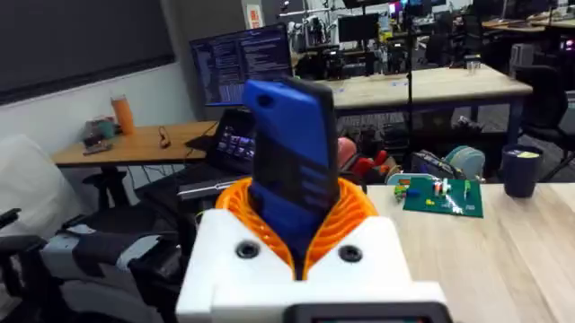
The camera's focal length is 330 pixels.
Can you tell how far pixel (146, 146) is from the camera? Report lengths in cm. 202.6 centimetres.
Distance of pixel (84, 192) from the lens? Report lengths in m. 2.277 metres.
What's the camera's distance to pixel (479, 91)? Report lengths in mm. 2179 millimetres.
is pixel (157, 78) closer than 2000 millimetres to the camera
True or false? False.
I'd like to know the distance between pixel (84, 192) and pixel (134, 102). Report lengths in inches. 43.2 inches.
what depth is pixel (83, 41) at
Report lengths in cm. 258.0 centimetres.
